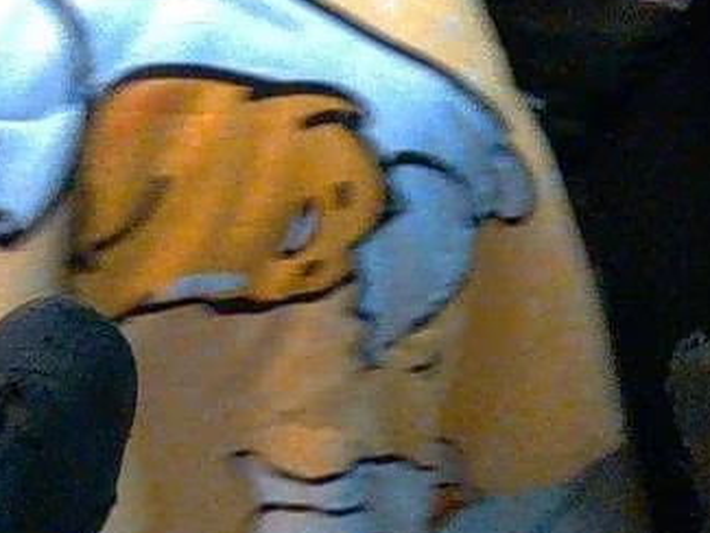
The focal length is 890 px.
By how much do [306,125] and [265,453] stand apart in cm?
18.9

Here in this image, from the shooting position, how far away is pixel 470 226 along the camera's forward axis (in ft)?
1.41

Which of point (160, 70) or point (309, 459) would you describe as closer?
point (160, 70)

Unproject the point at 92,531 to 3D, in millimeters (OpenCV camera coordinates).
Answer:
(-25, 25, 82)

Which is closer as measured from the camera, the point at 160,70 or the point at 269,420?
the point at 160,70

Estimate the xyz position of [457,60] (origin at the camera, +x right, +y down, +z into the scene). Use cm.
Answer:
(4.6, -9.3, 40.4)

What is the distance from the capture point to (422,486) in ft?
1.77

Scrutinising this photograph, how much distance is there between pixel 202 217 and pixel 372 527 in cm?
23.2

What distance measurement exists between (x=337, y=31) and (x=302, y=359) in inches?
6.11

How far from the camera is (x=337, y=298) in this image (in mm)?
412

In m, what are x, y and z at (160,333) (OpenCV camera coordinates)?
(-0.090, 0.031, 0.410)

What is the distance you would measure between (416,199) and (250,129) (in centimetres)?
8.3

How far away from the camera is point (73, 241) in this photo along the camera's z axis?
374 millimetres

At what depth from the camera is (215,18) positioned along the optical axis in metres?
0.36

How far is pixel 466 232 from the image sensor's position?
1.409 ft

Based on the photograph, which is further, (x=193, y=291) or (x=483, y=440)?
(x=483, y=440)

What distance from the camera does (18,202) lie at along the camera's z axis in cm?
35.8

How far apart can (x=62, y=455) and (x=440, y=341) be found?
0.40 meters

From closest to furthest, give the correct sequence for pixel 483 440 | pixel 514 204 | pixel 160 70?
pixel 160 70, pixel 514 204, pixel 483 440

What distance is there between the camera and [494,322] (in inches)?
18.87

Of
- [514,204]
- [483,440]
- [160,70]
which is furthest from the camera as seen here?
[483,440]

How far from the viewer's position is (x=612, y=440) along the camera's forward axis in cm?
57.2

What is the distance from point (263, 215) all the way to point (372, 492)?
0.644 feet
